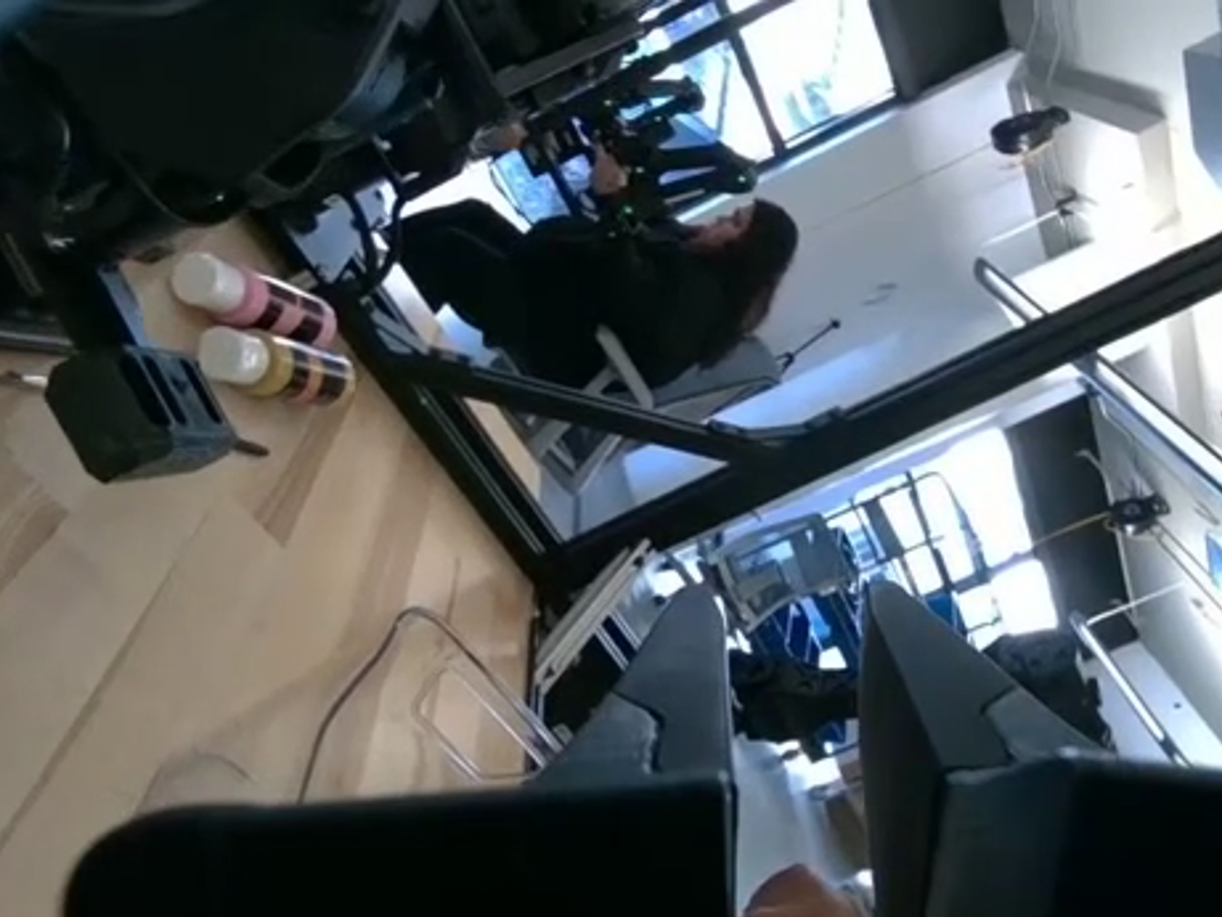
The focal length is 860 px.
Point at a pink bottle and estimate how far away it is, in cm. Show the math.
Position in the image: (245, 295)
Edges: (173, 272), (336, 335)
Size in pixels = sqrt((336 - 173)^2 + (335 - 272)^2) = 175 px
Real size: about 10.0 cm
Distance from the camera = focal length * real size / size in pixels = 860 * 10.0 / 175 = 49.1 cm
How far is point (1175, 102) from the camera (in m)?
3.480
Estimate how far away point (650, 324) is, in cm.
224.0
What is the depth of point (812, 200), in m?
4.561
